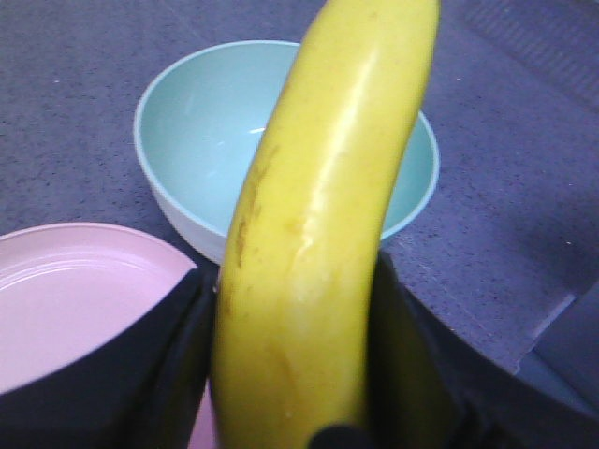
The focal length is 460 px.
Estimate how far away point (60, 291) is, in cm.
29.6
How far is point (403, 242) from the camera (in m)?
0.376
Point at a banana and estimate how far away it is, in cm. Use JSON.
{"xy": [287, 376], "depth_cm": 9.9}
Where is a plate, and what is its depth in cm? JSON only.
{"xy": [78, 281], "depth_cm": 30.1}
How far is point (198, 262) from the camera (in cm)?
33.3
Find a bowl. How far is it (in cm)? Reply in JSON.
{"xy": [202, 112], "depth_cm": 36.0}
